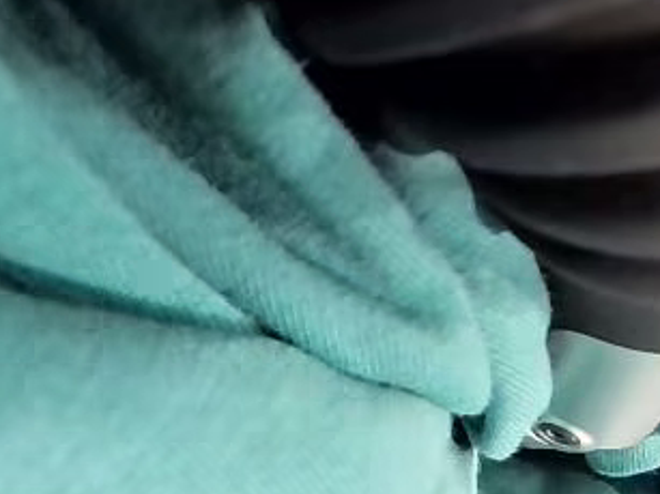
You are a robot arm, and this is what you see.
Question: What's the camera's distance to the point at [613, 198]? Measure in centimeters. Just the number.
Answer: 7.7

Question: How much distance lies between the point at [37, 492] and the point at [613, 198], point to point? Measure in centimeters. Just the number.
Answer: 7.2

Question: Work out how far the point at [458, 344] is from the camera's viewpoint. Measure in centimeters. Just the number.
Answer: 7.4

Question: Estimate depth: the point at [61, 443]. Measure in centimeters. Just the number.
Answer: 6.7

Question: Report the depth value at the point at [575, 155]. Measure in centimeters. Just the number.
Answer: 7.2

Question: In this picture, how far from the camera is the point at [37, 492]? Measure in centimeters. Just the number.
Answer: 6.7

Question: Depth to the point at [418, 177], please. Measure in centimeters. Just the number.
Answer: 7.8

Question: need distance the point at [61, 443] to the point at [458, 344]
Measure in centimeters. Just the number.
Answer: 4.5

